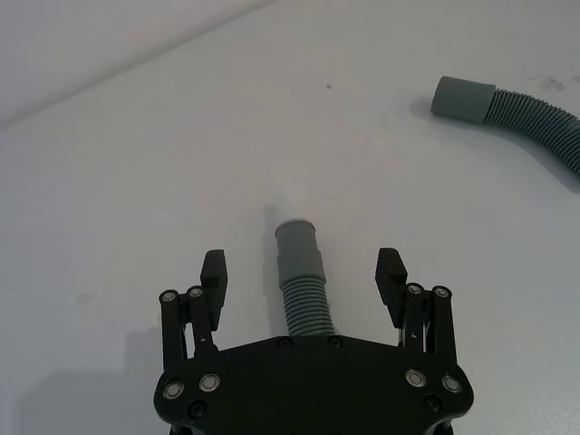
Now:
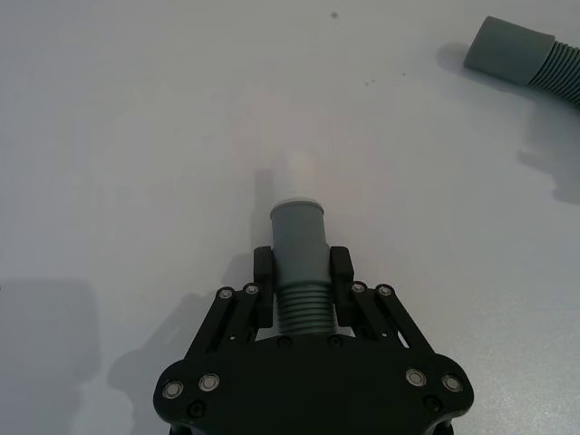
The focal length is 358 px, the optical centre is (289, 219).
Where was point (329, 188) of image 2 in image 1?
[322, 214]
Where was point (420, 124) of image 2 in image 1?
[396, 161]
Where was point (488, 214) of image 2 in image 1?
[456, 226]
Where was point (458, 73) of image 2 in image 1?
[428, 119]
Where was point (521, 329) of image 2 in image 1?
[487, 316]
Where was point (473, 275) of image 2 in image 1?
[443, 275]
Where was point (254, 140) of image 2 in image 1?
[264, 183]
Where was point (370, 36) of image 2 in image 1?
[355, 99]
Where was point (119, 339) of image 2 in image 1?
hidden
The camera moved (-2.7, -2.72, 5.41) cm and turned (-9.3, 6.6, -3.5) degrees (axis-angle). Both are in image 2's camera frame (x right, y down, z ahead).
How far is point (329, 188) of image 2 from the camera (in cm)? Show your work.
Match in image 1: (322, 214)
Lens distortion: small
Corrected for the turn = (322, 214) rotated by (9.3, -6.6, 3.5) degrees = (283, 156)
Disparity in x = 283 - 329 = -46 px
Pixels from centre = 283 - 289 = -6 px
Depth = (focal length · move right - pixels from centre · move ahead) / disparity = (358 · (-2.7) - (-6) · 5.41) / (-46) = (-966.6 - (-32.46)) / (-46) = -934.14 / (-46) = 20.3 cm
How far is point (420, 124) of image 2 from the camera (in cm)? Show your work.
Match in image 1: (396, 161)
Lens distortion: small
Corrected for the turn = (396, 161) rotated by (9.3, -6.6, 3.5) degrees = (361, 107)
Disparity in x = 361 - 420 = -59 px
Pixels from centre = 361 - 289 = 72 px
Depth = (focal length · move right - pixels from centre · move ahead) / disparity = (358 · (-2.7) - 72 · 5.41) / (-59) = (-966.6 - 389.52) / (-59) = -1356.12 / (-59) = 23.0 cm
